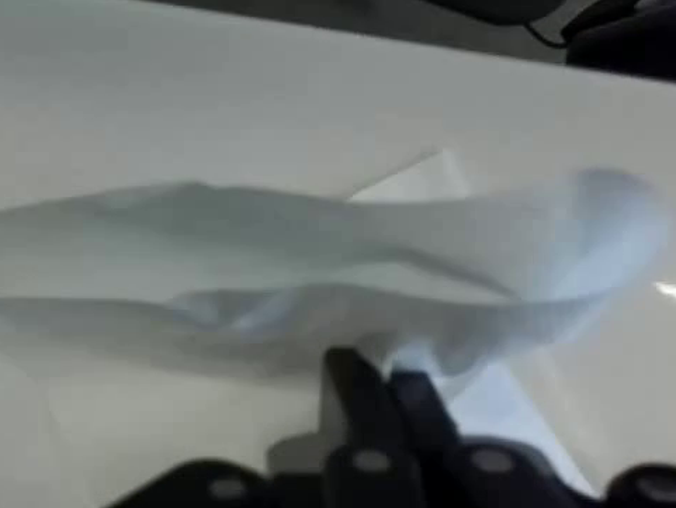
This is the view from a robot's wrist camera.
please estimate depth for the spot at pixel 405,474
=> 12.5 centimeters.
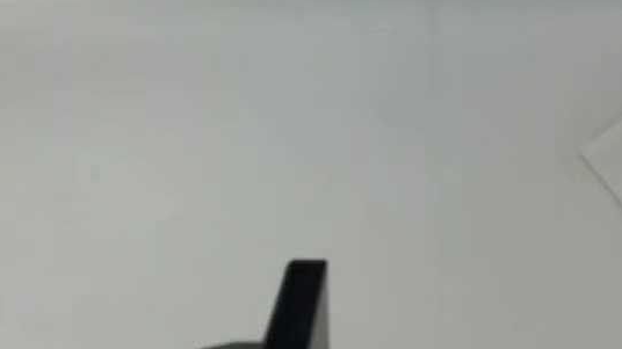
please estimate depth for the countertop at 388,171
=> 38.8 centimeters.
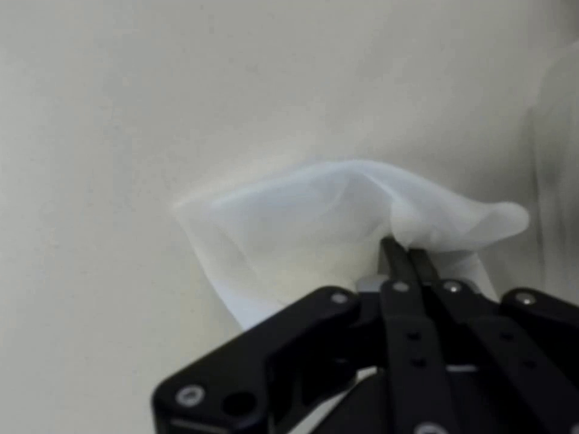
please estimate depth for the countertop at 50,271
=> 16.8 centimeters.
